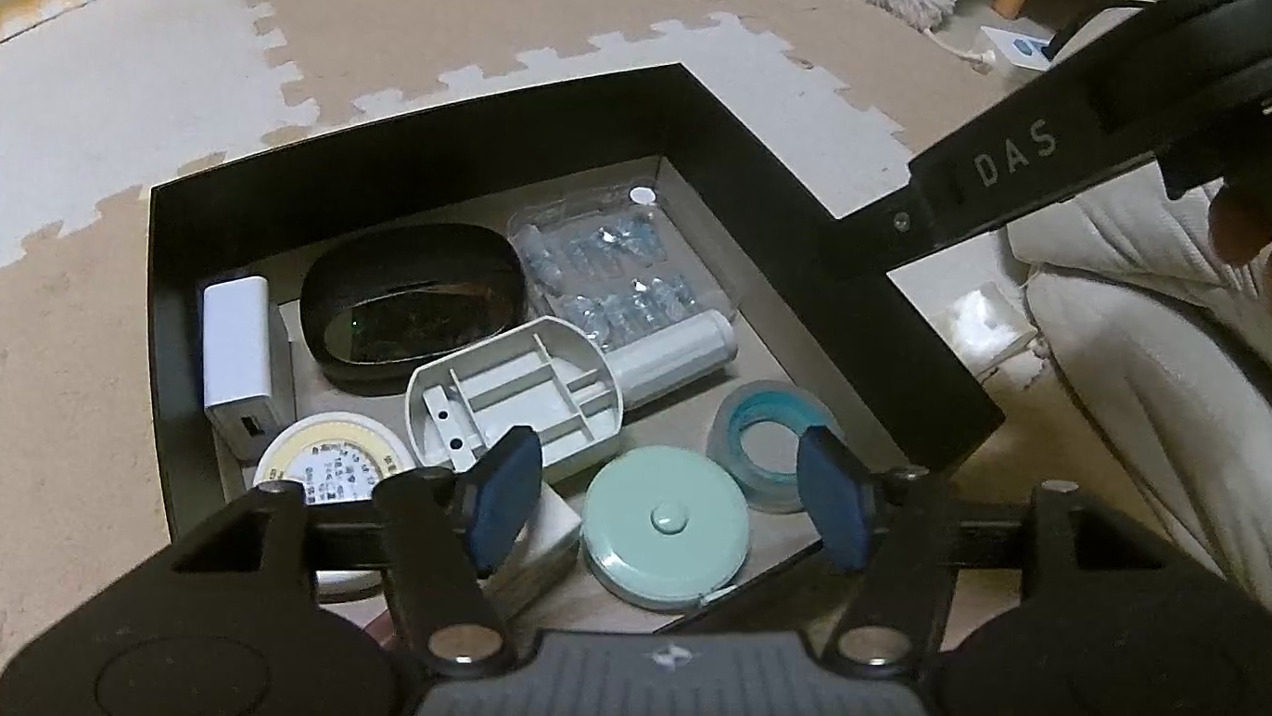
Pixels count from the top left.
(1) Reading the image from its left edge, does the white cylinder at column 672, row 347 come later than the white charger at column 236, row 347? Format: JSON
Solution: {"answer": "yes"}
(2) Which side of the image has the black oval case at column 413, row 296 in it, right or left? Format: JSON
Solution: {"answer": "left"}
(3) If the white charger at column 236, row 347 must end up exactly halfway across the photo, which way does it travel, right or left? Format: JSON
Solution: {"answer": "right"}
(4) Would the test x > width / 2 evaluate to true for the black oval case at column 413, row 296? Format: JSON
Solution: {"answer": "no"}
